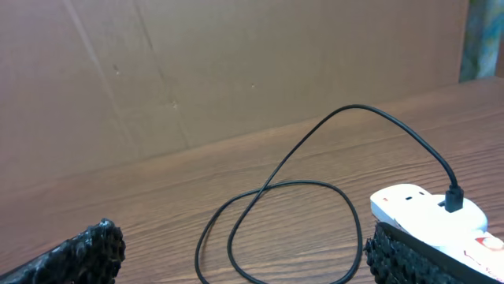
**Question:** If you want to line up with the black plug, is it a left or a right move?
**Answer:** For the black plug, it's right.

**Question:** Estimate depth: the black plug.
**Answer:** It's about 8.8 inches away.

